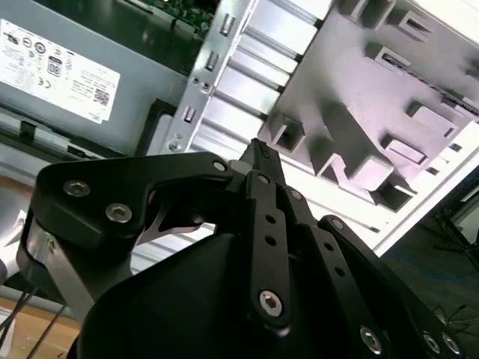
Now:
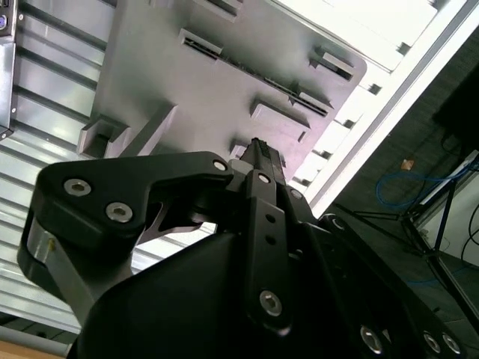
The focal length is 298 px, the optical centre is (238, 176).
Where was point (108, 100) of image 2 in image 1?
[291, 102]
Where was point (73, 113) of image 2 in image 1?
[257, 113]
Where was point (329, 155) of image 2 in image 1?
[460, 148]
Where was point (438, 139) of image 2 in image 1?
hidden
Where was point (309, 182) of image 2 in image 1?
[437, 171]
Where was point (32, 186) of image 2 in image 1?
hidden
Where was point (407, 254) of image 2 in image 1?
[437, 251]
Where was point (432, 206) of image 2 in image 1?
[467, 204]
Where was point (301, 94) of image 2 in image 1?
[464, 98]
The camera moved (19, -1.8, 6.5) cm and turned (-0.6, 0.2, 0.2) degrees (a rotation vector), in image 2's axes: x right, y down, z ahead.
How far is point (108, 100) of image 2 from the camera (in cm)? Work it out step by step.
Same point in image 1: (291, 102)
Lens distortion: small
Without the rotation = (291, 102) rotated by (0.6, -0.2, -0.2) degrees = (290, 99)
Disparity in x = 290 - 108 = 182 px
Pixels from centre = 290 - 238 = 52 px
Depth = (focal length * move right - pixels from centre * move ahead) / disparity = (298 * 19 - 52 * 6.5) / 182 = (5662 - 338) / 182 = 5324 / 182 = 29.3 cm
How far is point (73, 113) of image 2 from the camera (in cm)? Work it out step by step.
Same point in image 1: (257, 113)
Lens distortion: small
Without the rotation = (257, 113) rotated by (0.6, -0.2, -0.2) degrees = (256, 110)
Disparity in x = 256 - 73 = 183 px
Pixels from centre = 256 - 238 = 18 px
Depth = (focal length * move right - pixels from centre * move ahead) / disparity = (298 * 19 - 18 * 6.5) / 183 = (5662 - 117) / 183 = 5545 / 183 = 30.3 cm
